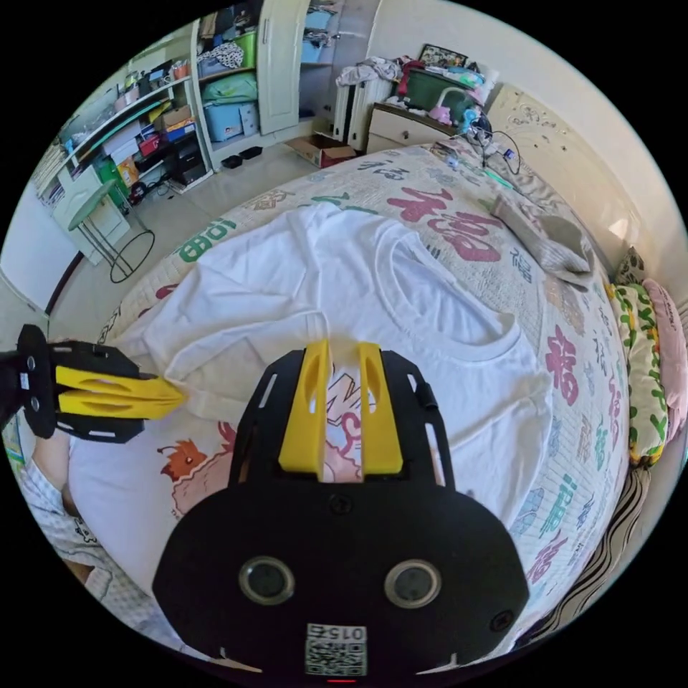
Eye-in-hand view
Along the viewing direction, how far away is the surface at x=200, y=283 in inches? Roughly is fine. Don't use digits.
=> Eight inches.
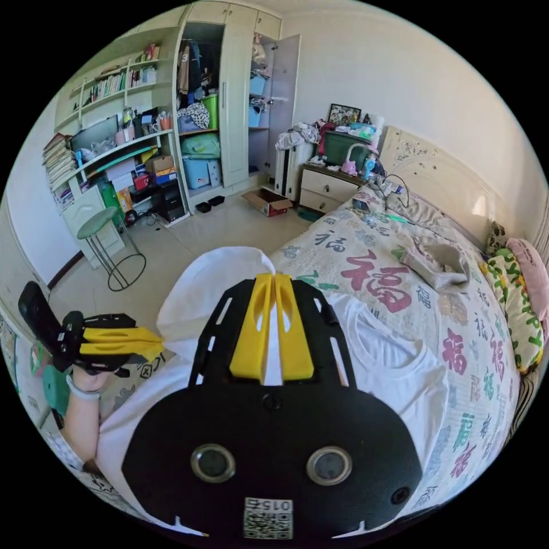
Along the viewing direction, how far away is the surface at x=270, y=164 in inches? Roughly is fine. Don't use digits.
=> Eighty-eight inches.
